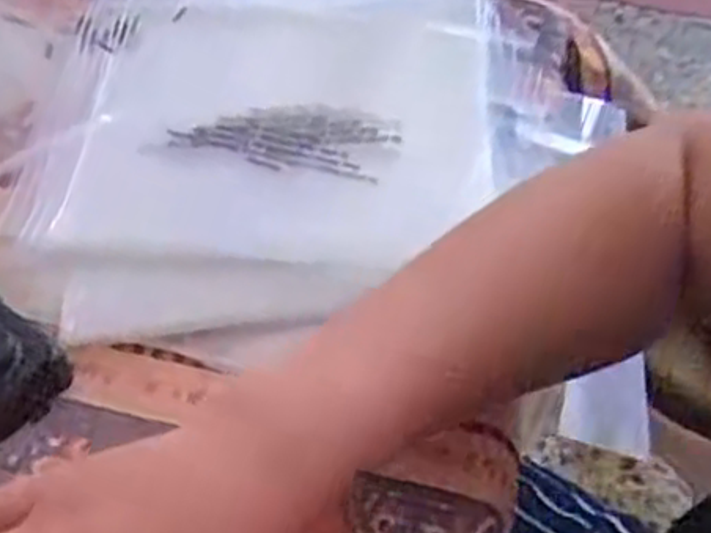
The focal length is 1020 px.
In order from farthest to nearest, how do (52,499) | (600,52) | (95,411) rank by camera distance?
(600,52)
(95,411)
(52,499)

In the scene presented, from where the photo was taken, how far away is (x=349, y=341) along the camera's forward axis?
1.178 ft

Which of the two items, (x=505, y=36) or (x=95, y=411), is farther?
(x=505, y=36)

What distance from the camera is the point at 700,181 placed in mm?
374

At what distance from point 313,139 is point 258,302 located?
0.10 m

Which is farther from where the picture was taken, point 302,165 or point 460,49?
point 460,49

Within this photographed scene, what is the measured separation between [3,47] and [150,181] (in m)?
0.13

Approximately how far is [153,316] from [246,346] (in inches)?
1.67

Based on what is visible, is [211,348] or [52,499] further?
[211,348]

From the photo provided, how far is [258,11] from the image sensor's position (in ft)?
1.88

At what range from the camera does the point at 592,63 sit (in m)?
0.60

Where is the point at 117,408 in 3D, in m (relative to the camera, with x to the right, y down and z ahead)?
(-0.100, 0.059, 0.423)

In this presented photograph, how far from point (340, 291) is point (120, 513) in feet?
0.50

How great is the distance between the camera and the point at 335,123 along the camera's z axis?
19.90 inches

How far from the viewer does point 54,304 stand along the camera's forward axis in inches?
17.80

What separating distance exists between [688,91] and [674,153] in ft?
4.42

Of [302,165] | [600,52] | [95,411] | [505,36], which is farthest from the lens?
[600,52]

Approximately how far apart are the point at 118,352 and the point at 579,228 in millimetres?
200

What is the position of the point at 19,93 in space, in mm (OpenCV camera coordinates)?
(-173, -89, 520)

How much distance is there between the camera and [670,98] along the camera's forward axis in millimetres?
1618

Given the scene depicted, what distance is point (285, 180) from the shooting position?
485mm

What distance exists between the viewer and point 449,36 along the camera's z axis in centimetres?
54.5

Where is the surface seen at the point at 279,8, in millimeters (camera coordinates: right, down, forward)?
(-43, -146, 573)
